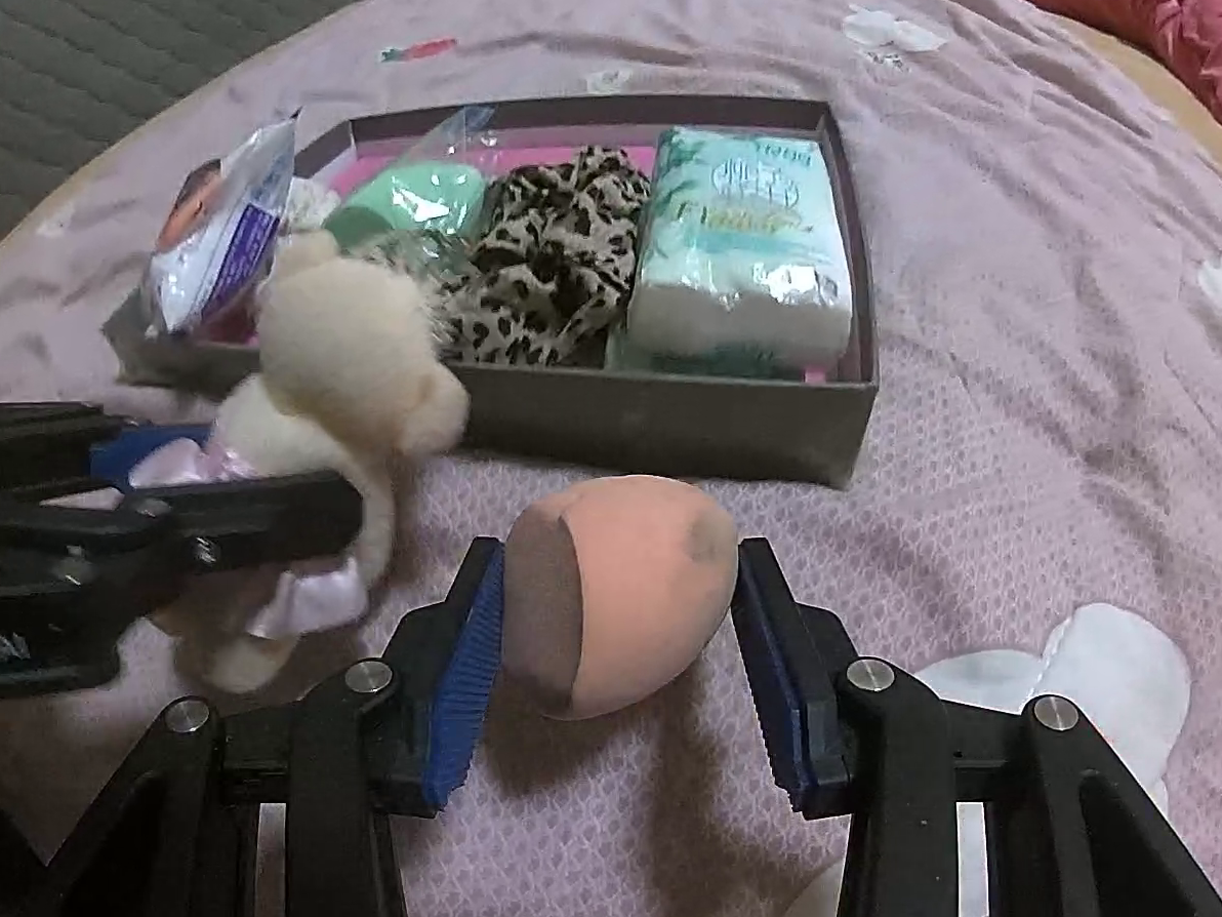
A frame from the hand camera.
### Would a stick that only spans the distance from the camera to the tissue pack at [750, 242] be long enough to touch the peach egg-shaped makeup sponge at [617, 591] from the camera?
yes

### If y grows downward from the top of the photo, does the tissue pack at [750, 242] have a bigger y than the peach egg-shaped makeup sponge at [617, 591]?
no

### For a loop over y counting down from height-1 in top-left-origin pixel coordinates, which is reached first, the tissue pack at [750, 242] or the peach egg-shaped makeup sponge at [617, 591]?
the peach egg-shaped makeup sponge

### If a flash went off at the camera, which object would its light reach first, the tissue pack at [750, 242] or the peach egg-shaped makeup sponge at [617, 591]?
the peach egg-shaped makeup sponge

